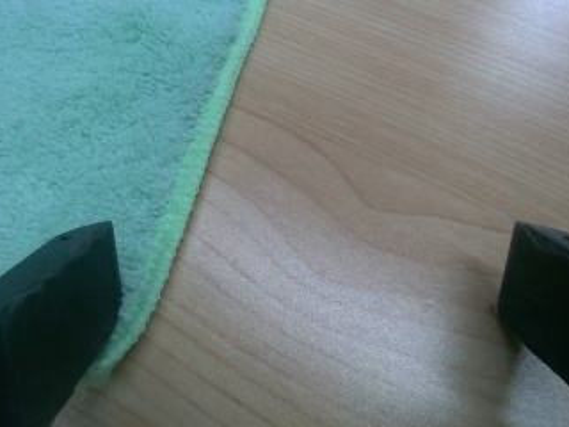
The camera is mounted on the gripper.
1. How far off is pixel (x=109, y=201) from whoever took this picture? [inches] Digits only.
3.8
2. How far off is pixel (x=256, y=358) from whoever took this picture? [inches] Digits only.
3.6
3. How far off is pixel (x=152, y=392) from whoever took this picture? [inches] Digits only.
3.4
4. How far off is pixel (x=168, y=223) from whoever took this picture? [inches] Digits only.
4.2
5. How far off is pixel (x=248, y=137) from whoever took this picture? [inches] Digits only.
4.7
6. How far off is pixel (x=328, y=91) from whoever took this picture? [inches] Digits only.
5.0
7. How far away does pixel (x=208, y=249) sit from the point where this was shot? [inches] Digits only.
4.1
